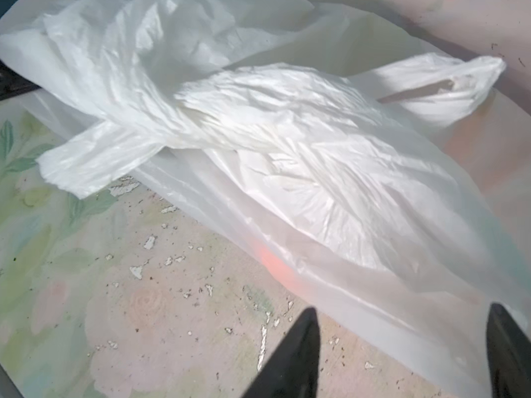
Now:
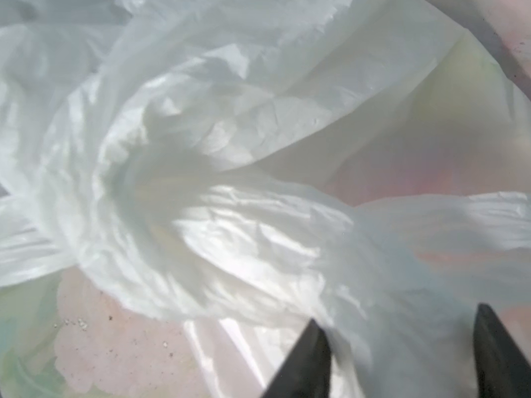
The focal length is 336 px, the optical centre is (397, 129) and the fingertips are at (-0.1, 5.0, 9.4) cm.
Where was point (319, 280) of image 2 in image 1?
[290, 113]
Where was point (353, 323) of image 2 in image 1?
[319, 134]
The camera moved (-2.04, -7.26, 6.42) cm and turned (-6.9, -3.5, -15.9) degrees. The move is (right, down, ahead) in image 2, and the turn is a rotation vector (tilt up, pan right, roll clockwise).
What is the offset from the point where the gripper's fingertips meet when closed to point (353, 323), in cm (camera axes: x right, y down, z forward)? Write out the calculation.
Same point in image 1: (319, 134)
Lens distortion: small
Without the rotation = (319, 134) rotated by (6.9, 3.5, 15.9) degrees = (347, 75)
Disparity in y = 75 - 323 = -248 px
Pixels from centre = 75 - 129 = -54 px
Depth = (focal length * move down - pixels from centre * move ahead) / disparity = (336 * (-7.26) - (-54) * 6.42) / (-248) = (-2439.36 - (-346.68)) / (-248) = -2092.68 / (-248) = 8.4 cm
Right of the camera ≈ -1.1 cm
Down from the camera ≈ 4.6 cm
From the fingertips = (right, down, depth) - fingertips = (-1.1, 4.6, 8.4) - (-0.1, 5.0, 9.4) = (-1.0, -0.4, -1.0) cm
Is that point where the fingertips would close? yes
